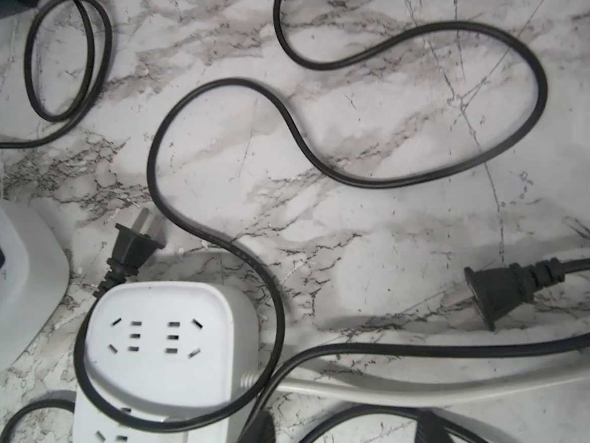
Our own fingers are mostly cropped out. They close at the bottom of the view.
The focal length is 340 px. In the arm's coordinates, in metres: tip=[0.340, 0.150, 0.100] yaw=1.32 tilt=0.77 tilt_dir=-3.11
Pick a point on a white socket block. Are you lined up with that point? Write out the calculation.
White socket block: at (6, 310)
Going straight down, the gripper lands at: (390, 394)
Gap right in the picture ≈ -0.242 m
Gap up in the picture ≈ 0.039 m
Picture right, in the arm's axes = (cos(yaw), sin(yaw)) = (cos(1.32), sin(1.32)) = (0.248, 0.969)
Picture up, in the arm's axes = (-sin(yaw), cos(yaw)) = (-0.969, 0.248)
Move = gap right * picture right + gap up * picture up = -0.242 * (0.248, 0.969) + 0.039 * (-0.969, 0.248) = (-0.098, -0.225) m
New position = tip + move = (0.340, 0.150) + (-0.098, -0.225) = (0.242, -0.075) m
Distance to move = sqrt((-0.098)^2 + (-0.225)^2) = 0.245 m
Lined up (within 0.02 m)? 0.245 >= 0.02, so no
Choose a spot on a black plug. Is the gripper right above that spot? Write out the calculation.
Black plug: at (505, 287)
Going straight down, the gripper lands at: (390, 394)
Gap right in the picture ≈ 0.055 m
Gap up in the picture ≈ 0.046 m
Picture right, in the arm's axes = (cos(yaw), sin(yaw)) = (cos(1.32), sin(1.32)) = (0.248, 0.969)
Picture up, in the arm's axes = (-sin(yaw), cos(yaw)) = (-0.969, 0.248)
Move = gap right * picture right + gap up * picture up = 0.055 * (0.248, 0.969) + 0.046 * (-0.969, 0.248) = (-0.031, 0.065) m
New position = tip + move = (0.340, 0.150) + (-0.031, 0.065) = (0.309, 0.215) m
Distance to move = sqrt((-0.031)^2 + 0.065^2) = 0.072 m
Lined up (within 0.02 m)? 0.072 >= 0.02, so no
